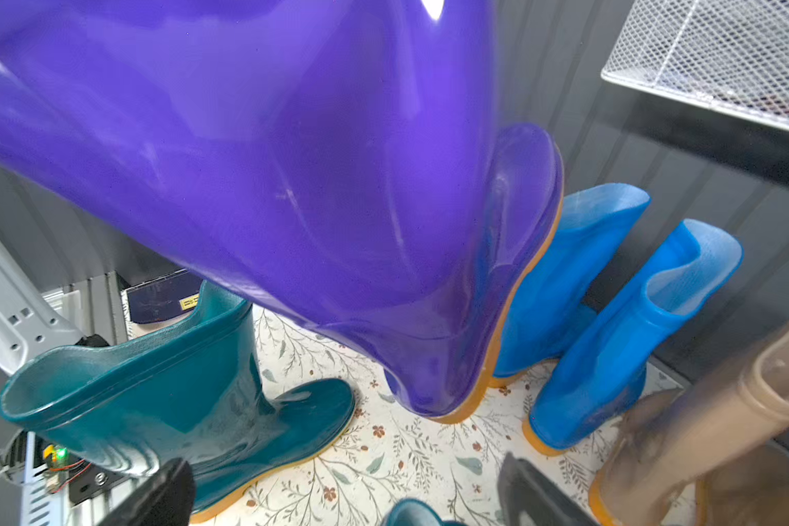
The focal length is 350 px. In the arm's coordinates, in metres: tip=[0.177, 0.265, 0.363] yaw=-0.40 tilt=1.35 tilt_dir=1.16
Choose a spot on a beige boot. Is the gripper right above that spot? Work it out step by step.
Beige boot: pixel (731, 397)
Where the gripper would land: below the image
Gap right in the image: about 0.267 m
Gap up in the image: about 0.099 m
Image right, in the arm's axes = (cos(yaw), sin(yaw)) = (cos(-0.40), sin(-0.40)) = (0.921, -0.389)
Image up, in the arm's axes = (-sin(yaw), cos(yaw)) = (0.389, 0.921)
Move = gap right * image right + gap up * image up = 0.267 * (0.921, -0.389) + 0.099 * (0.389, 0.921) = (0.284, -0.013) m
Goal = tip + move = (0.177, 0.265) + (0.284, -0.013) = (0.461, 0.252) m
Distance to move = sqrt(0.284^2 + (-0.013)^2) = 0.284 m
Lined up (within 0.02 m)? 0.284 >= 0.02, so no
